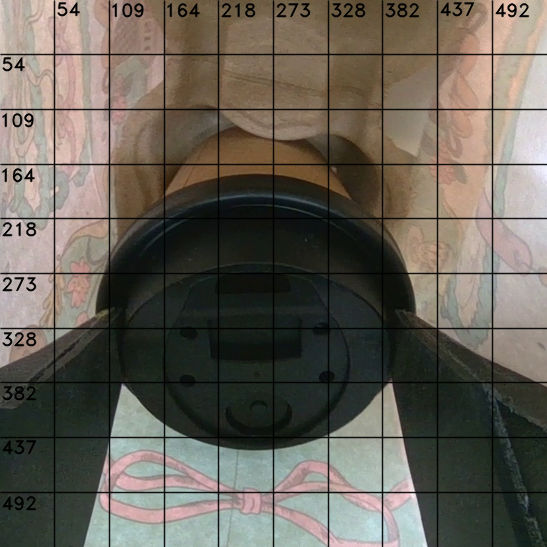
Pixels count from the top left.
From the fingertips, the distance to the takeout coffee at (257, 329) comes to 17 mm.
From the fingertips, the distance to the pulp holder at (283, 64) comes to 88 mm.
